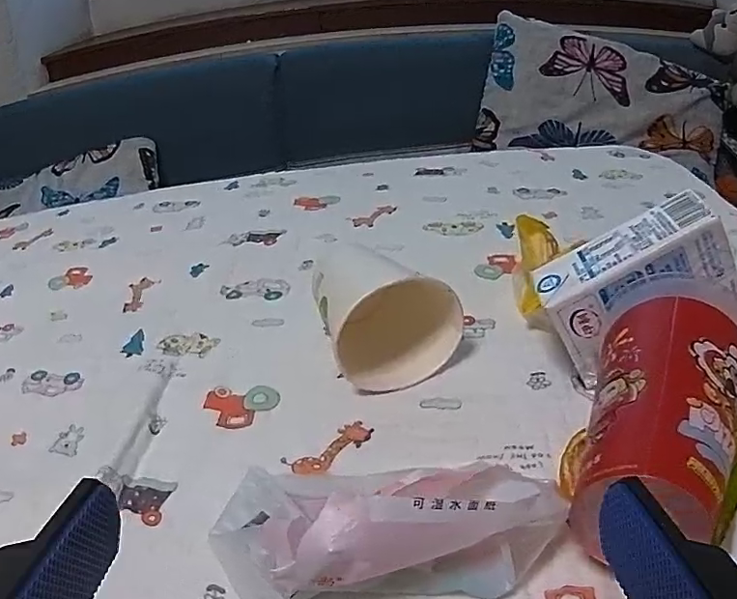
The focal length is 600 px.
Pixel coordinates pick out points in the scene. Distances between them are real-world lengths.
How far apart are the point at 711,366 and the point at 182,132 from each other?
4.391ft

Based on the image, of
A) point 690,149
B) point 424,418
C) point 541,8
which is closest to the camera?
point 424,418

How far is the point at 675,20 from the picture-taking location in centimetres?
147.6

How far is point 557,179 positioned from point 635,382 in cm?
41.4

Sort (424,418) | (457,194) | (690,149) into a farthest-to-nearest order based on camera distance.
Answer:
1. (690,149)
2. (457,194)
3. (424,418)

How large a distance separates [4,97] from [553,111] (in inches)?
57.11

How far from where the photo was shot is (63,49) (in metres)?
1.57

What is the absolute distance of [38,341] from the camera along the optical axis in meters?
0.41

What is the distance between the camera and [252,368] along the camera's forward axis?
36.2cm

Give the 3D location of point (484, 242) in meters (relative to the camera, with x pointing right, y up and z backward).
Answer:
(0.094, 0.046, -0.477)

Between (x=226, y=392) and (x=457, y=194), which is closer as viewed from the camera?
(x=226, y=392)

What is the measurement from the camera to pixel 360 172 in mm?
639

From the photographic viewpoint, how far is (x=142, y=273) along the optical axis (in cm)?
48.5

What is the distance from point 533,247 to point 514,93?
956 mm

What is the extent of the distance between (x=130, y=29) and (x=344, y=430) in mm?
1867

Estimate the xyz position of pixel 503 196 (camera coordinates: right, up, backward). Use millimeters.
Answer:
(130, 99, -558)

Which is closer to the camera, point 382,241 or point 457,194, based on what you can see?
point 382,241

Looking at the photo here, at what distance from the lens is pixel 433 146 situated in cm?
134.2

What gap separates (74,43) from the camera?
166.2cm

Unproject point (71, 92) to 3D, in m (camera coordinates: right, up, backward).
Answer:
(-0.738, 0.525, -1.297)

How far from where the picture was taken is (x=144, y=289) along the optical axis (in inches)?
18.27

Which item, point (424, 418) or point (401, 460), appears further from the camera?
point (424, 418)

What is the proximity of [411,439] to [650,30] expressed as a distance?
1.67 metres
